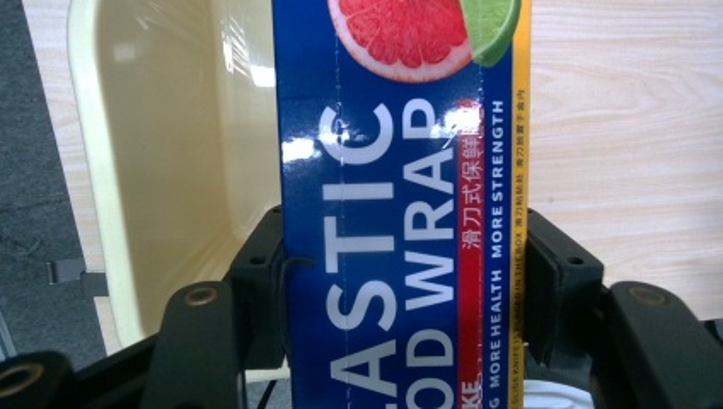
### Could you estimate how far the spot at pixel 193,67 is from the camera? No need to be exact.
9 inches.

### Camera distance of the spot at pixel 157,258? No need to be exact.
7 inches.

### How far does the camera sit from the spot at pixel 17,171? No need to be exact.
34 inches.

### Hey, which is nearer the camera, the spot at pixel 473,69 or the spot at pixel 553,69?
The spot at pixel 473,69.

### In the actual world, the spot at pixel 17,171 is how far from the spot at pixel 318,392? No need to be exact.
44 inches.

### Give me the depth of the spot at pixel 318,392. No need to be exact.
3 inches.

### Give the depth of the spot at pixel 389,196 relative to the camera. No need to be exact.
3 inches.

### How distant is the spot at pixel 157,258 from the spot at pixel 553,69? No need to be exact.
13 inches.

